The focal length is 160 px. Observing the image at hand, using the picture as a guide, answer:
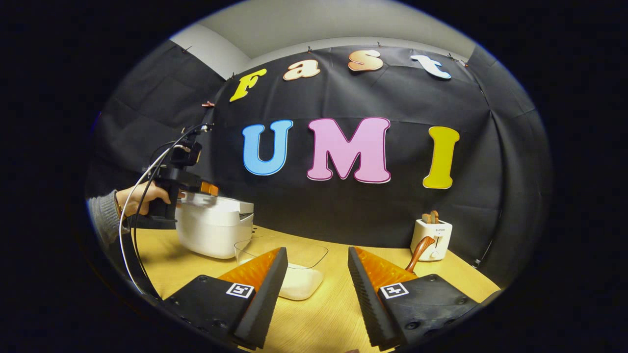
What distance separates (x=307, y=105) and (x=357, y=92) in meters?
0.255

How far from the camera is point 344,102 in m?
0.642

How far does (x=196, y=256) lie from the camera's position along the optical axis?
0.362m

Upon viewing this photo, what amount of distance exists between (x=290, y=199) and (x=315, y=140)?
0.341 metres

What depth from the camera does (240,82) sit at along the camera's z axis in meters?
0.854

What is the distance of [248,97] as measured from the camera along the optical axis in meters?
0.813

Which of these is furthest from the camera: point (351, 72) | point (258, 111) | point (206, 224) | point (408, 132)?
point (258, 111)

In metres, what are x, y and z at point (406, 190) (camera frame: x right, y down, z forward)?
(0.389, 0.049, 0.592)

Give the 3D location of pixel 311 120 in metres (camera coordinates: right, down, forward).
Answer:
(-0.021, -0.322, 0.688)

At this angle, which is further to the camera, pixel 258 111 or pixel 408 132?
pixel 258 111

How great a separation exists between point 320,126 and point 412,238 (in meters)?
0.722

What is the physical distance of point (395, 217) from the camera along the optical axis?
24.53 inches

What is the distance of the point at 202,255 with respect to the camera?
38.7cm

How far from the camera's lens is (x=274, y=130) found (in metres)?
0.740

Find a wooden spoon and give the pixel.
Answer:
(417, 255)

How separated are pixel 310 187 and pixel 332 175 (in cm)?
12.0

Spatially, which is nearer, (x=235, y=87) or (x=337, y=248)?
(x=337, y=248)

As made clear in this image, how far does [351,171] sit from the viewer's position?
655 mm

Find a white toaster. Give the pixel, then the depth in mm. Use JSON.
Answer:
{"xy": [423, 231], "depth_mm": 454}
